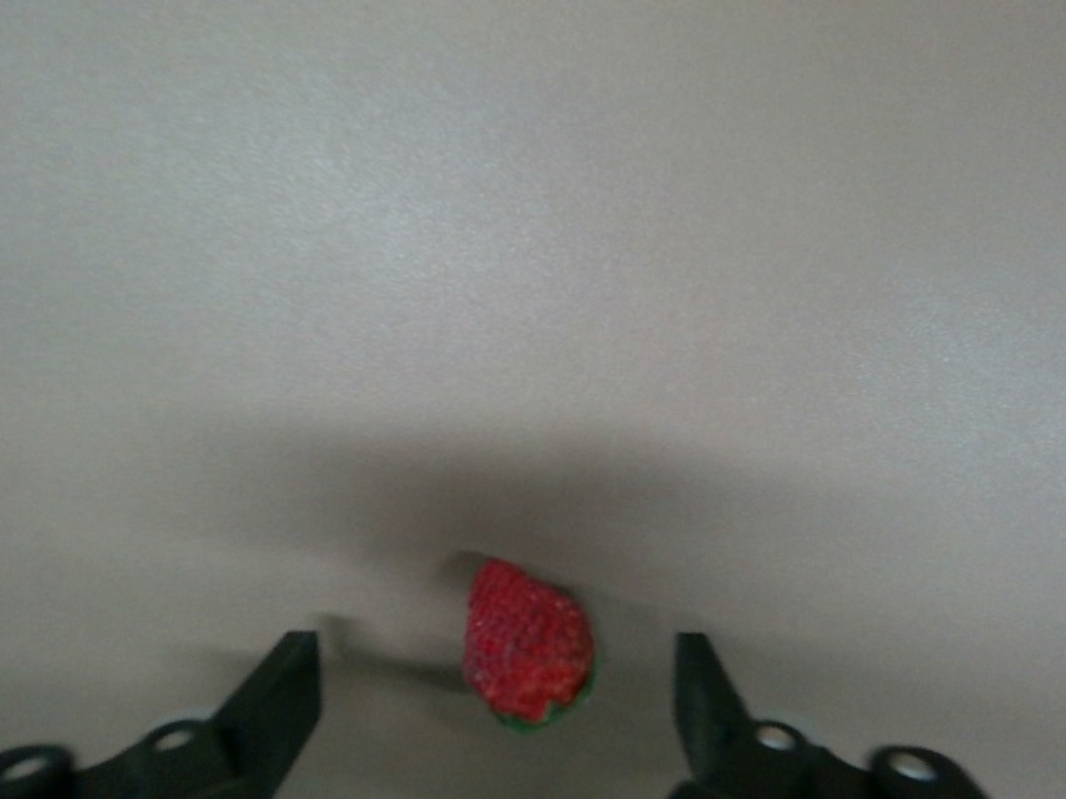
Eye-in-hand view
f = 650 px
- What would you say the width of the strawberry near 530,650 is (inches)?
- about 1.1 in
